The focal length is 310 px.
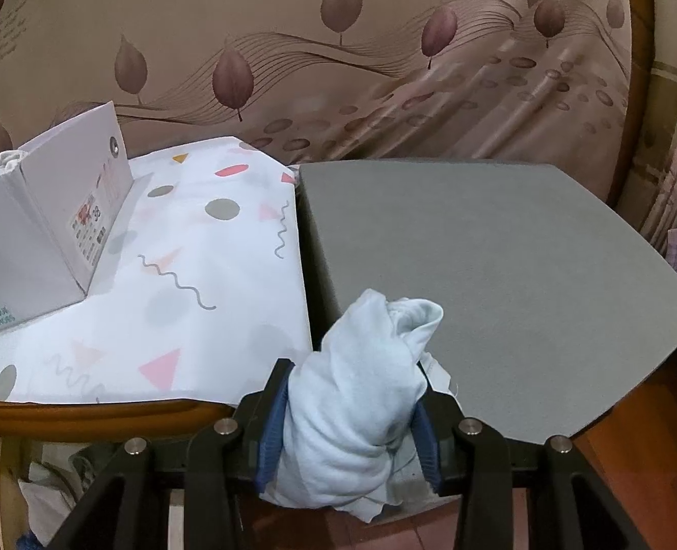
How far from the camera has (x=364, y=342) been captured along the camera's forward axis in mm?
96

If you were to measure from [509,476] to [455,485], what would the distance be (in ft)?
0.044

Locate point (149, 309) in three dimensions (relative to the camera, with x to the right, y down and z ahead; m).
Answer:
(-0.118, 0.021, 0.168)

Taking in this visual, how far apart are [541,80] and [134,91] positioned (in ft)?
2.071

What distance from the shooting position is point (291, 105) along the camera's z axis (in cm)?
39.6

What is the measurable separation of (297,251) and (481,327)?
16.1 cm

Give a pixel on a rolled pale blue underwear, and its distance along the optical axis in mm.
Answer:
[353,389], 89 mm

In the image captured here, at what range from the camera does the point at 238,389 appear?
0.484 ft

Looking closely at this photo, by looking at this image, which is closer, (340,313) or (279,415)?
(279,415)

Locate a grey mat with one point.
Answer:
(506, 277)

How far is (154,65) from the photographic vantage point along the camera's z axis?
0.982 feet

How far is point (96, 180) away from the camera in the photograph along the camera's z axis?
0.717 feet

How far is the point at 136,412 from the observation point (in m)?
0.126

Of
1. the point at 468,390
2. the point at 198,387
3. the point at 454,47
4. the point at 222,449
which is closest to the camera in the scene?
the point at 222,449

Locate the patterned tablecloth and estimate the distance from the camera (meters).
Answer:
(190, 287), 0.183 meters

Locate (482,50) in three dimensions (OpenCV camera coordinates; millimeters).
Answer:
(198, -318, 322)

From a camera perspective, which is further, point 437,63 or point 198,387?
point 437,63

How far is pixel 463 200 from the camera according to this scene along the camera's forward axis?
1.097 ft

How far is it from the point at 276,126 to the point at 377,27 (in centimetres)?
20.5

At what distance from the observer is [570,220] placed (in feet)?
1.044
